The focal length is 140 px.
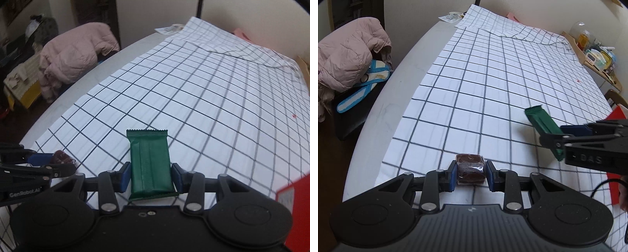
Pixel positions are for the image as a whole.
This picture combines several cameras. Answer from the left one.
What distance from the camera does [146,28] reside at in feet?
2.731

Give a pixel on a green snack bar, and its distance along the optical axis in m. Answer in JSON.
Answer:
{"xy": [149, 165], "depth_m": 0.142}

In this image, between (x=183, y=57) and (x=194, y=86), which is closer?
(x=194, y=86)

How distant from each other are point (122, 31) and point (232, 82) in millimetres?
1008

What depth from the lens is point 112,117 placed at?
0.252 meters

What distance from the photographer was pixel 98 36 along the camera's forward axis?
0.729m

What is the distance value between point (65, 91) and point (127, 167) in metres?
0.927

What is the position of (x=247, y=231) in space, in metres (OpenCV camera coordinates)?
(0.036, 0.037, 0.035)

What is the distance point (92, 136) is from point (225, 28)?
89.7 centimetres

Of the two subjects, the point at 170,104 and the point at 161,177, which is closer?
the point at 161,177

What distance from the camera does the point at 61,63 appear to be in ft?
2.091

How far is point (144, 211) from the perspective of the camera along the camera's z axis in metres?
0.055

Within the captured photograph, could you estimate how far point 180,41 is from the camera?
1.457 ft

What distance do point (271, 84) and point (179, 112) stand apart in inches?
14.66

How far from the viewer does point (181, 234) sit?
42 mm

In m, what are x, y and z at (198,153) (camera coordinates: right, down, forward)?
(0.069, 0.033, 0.210)

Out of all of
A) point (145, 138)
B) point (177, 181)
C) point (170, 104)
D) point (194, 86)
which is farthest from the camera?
point (194, 86)

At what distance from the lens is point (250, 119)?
24.9 cm
